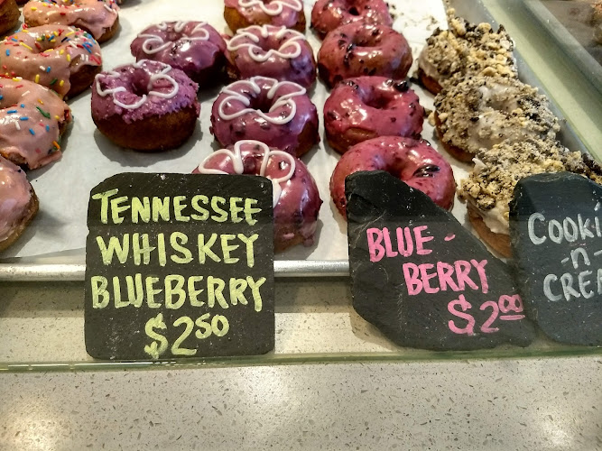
Not the length, the width: how wide is the black chalkboard price sign at (179, 267)?
Answer:
~11.9 centimeters
Grasp planning: width of the white icing drizzle at (263, 164)?
Answer:
~6.4 centimeters
How long is the purple frosting at (141, 88) in actual size?
Answer:
~8.6 centimeters
